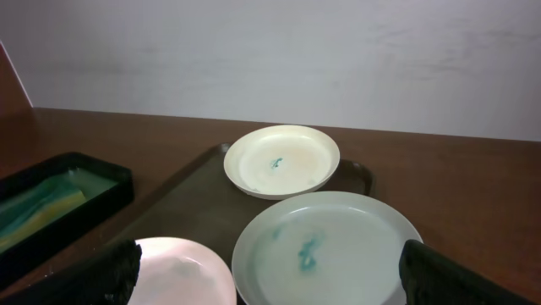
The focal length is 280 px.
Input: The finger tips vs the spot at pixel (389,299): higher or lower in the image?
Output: Higher.
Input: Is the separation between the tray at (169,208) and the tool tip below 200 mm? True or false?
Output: False.
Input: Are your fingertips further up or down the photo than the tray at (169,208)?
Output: Down.
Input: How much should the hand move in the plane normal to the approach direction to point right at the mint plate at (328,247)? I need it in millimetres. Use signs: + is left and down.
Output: [-68, 158]
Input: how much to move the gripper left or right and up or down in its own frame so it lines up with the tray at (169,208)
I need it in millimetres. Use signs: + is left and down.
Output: [143, 166]
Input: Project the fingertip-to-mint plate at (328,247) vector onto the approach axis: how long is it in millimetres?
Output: 167
